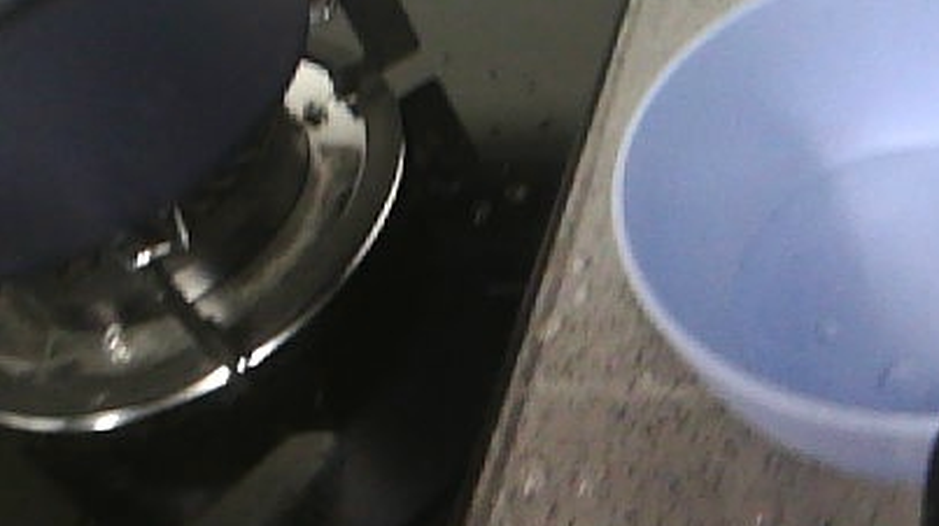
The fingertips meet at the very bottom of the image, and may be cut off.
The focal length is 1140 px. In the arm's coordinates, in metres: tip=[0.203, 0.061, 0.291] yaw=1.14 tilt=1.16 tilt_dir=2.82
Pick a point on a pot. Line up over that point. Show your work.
Pot: at (75, 36)
Where the gripper would land: below the image
Gap right in the image ≈ -0.148 m
Gap up in the image ≈ 0.170 m
Image right, in the arm's axes = (cos(yaw), sin(yaw)) = (cos(1.14), sin(1.14)) = (0.418, 0.909)
Image up, in the arm's axes = (-sin(yaw), cos(yaw)) = (-0.909, 0.418)
Move = gap right · image right + gap up · image up = -0.148 · (0.418, 0.909) + 0.170 · (-0.909, 0.418) = (-0.216, -0.063) m
Target = tip + move = (0.203, 0.061) + (-0.216, -0.063) = (-0.013, -0.002) m
Distance to move = √((-0.216)² + (-0.063)²) = 0.225 m
Lined up to begin with (within 0.02 m)? 0.225 ≥ 0.02, so no
